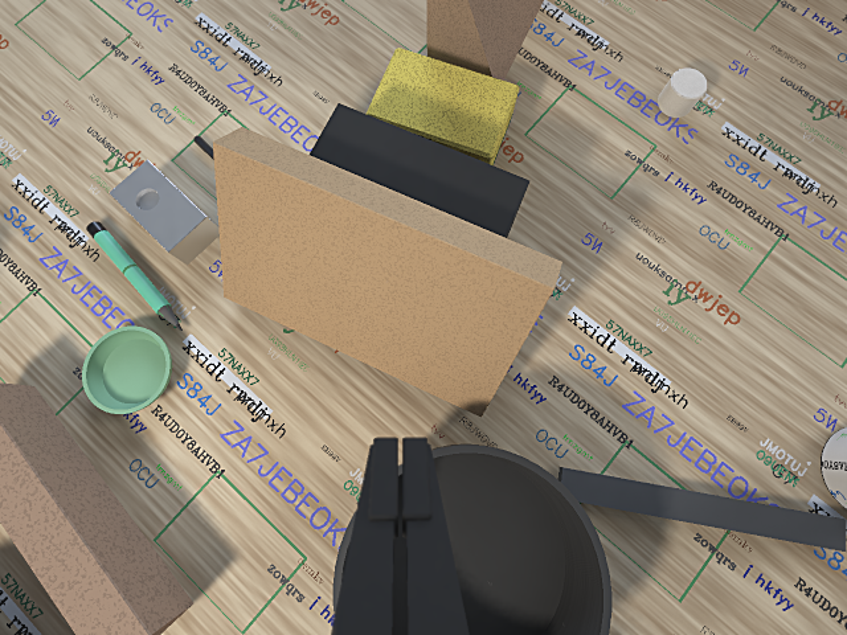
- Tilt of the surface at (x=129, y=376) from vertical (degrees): 90
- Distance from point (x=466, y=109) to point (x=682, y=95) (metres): 0.148
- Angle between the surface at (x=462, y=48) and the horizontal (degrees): 90
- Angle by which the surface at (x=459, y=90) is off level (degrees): 0
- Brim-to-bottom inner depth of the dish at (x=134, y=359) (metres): 0.010
